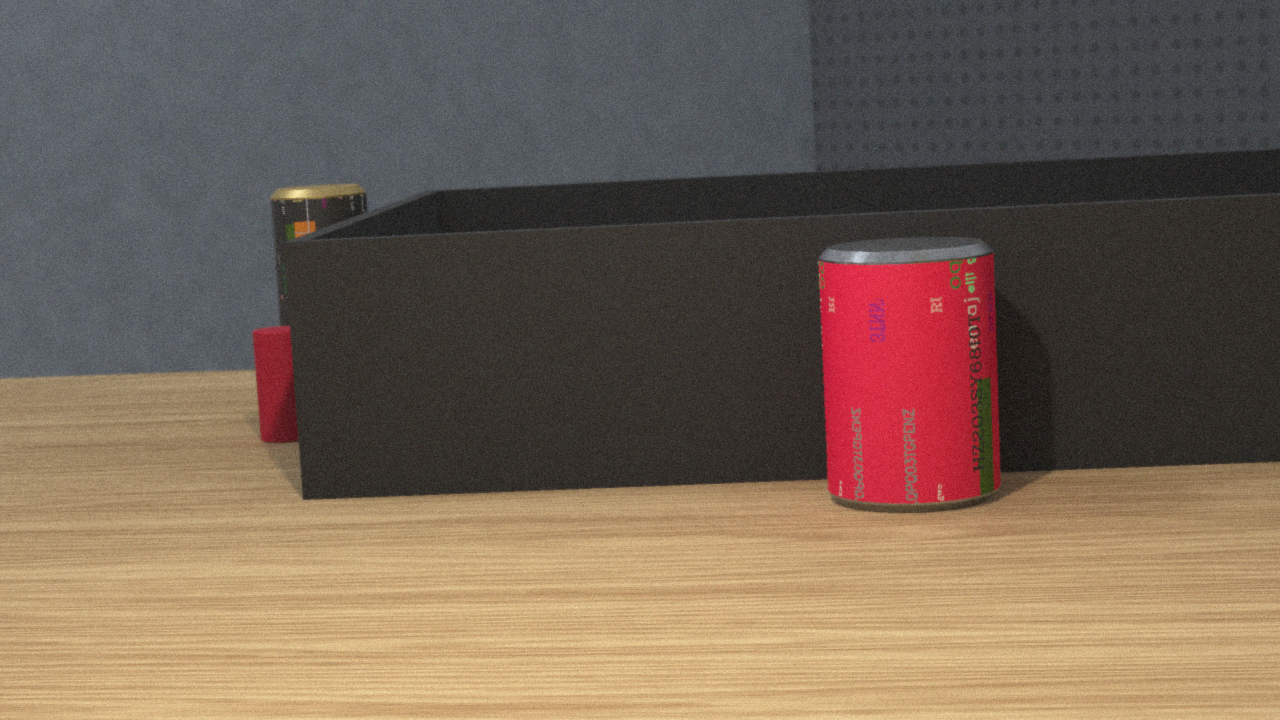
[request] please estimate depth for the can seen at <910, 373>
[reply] approximately 89.8 centimeters
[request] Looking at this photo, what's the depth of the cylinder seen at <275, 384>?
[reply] approximately 117.0 centimeters
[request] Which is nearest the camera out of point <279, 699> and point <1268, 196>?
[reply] point <279, 699>
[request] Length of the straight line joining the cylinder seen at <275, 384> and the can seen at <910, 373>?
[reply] approximately 41.1 centimeters
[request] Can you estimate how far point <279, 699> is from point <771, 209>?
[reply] approximately 73.9 centimeters
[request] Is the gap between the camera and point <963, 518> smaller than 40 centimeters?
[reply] nope
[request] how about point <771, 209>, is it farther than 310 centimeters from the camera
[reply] nope
